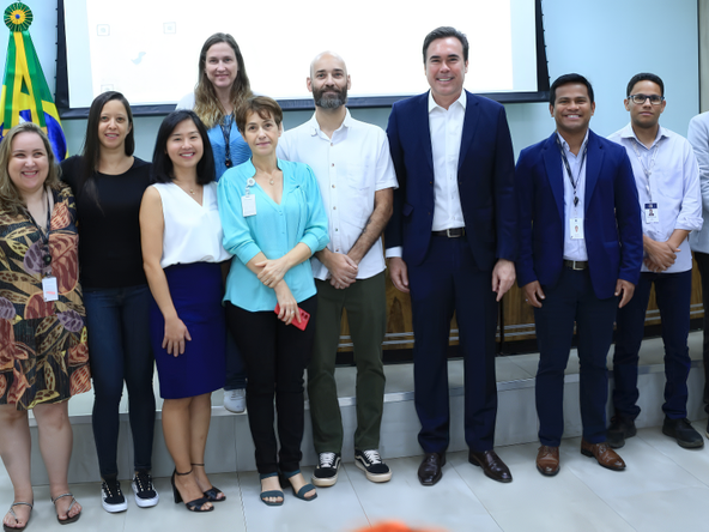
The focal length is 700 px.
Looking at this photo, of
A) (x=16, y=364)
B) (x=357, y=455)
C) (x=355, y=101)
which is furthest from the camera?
(x=355, y=101)

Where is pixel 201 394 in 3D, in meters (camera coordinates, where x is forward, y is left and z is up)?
(2.59, 0.56, -0.47)

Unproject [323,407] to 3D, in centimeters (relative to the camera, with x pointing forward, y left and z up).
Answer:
(277, 12, -56)

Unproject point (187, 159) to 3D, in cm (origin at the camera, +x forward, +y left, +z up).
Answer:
(246, 58, 37)

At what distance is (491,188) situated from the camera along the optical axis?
267 cm

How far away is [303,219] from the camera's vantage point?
8.25 feet

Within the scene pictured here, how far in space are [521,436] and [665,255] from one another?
3.29ft

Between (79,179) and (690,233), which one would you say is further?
(690,233)

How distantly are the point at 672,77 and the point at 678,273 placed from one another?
4.21 meters

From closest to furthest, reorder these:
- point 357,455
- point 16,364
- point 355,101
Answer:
point 16,364 < point 357,455 < point 355,101

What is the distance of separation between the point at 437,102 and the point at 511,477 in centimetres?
149

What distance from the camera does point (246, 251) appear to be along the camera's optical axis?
2.40m

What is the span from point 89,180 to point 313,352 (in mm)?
1015

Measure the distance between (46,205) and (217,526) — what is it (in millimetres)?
1249

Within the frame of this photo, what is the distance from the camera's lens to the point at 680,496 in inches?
100

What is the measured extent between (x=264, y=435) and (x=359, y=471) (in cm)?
49

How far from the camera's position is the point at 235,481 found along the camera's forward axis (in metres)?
2.84

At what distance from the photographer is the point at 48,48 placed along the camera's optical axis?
5.83m

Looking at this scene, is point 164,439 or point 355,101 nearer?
point 164,439

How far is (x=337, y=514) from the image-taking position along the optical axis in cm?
251

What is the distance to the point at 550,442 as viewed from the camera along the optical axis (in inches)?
112

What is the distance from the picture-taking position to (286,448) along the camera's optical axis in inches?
105

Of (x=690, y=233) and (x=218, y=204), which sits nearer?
(x=218, y=204)
